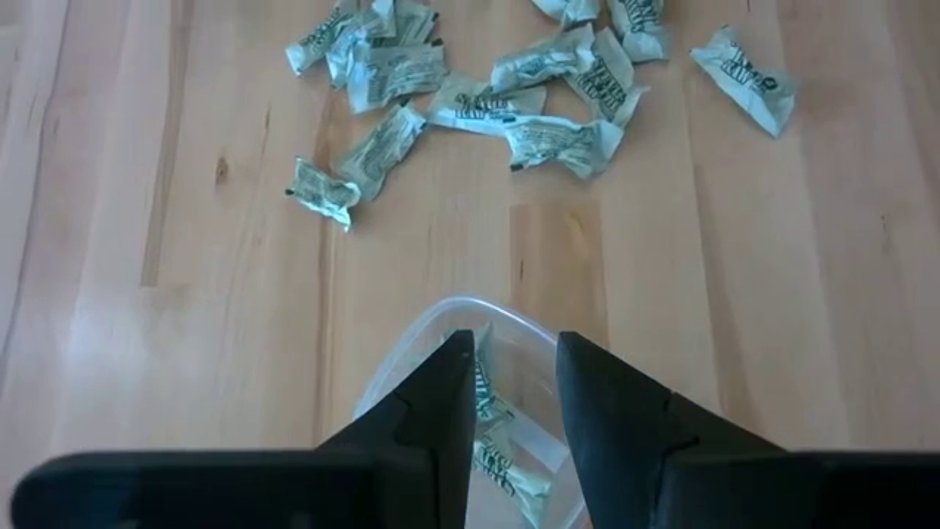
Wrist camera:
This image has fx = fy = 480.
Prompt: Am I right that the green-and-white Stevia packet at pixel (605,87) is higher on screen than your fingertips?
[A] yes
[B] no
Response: [A]

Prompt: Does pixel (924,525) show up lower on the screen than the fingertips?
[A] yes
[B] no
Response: [A]

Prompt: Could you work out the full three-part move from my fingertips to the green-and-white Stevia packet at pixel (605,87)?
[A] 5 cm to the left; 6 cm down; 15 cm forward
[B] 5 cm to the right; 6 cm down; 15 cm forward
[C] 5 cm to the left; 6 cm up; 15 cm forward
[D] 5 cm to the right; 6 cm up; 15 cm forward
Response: [D]

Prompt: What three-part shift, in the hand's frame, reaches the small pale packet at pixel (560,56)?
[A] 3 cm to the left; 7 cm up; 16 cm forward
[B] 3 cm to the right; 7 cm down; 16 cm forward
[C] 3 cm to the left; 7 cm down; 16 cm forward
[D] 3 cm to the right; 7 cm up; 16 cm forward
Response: [D]

